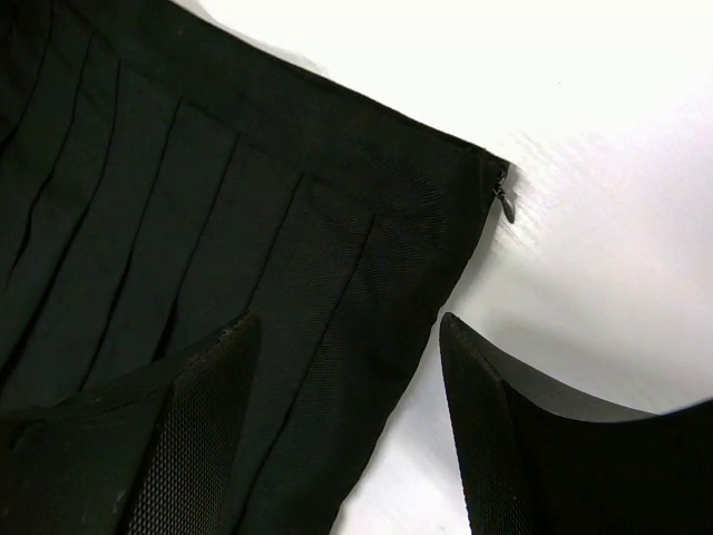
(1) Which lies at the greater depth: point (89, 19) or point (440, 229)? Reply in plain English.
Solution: My answer is point (89, 19).
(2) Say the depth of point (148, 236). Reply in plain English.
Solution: Its depth is about 0.236 metres.
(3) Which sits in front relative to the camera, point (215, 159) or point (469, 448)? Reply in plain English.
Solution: Point (469, 448), I think.
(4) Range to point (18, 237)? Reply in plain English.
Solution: Approximately 0.280 metres.
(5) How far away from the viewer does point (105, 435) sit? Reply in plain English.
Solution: 0.062 metres or so.
